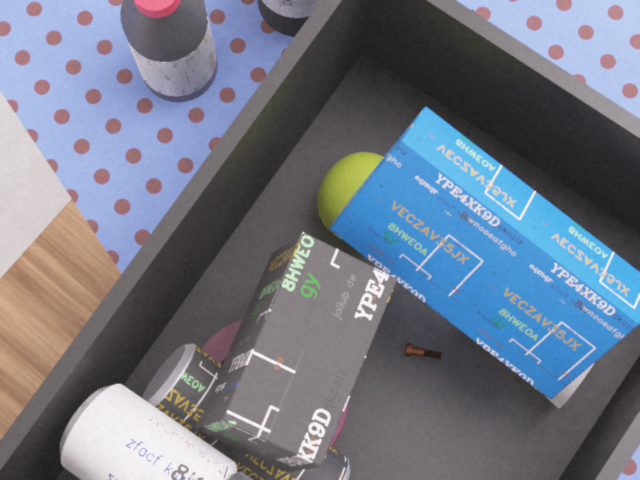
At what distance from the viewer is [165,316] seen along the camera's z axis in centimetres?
99.5

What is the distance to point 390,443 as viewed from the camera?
3.283 feet

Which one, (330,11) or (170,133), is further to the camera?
(170,133)

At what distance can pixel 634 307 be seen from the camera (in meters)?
0.863

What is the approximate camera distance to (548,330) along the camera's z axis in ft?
2.909

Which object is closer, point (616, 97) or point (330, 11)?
point (330, 11)

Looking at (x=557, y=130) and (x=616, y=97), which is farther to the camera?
(x=616, y=97)

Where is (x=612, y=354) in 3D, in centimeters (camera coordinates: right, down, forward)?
(20.1, 7.9, 101.2)

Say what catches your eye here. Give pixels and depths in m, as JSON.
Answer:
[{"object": "box", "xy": [491, 255], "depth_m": 0.872}]

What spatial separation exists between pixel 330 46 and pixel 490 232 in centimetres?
17.1

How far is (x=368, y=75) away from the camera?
3.456ft

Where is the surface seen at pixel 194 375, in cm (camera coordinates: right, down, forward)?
(-7.7, 8.3, 90.4)

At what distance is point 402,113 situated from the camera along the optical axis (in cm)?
104.8

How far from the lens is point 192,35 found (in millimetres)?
948

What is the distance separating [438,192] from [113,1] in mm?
336

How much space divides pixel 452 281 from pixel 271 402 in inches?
5.40

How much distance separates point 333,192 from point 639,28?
0.873ft

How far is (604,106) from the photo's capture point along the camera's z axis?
87.4 cm
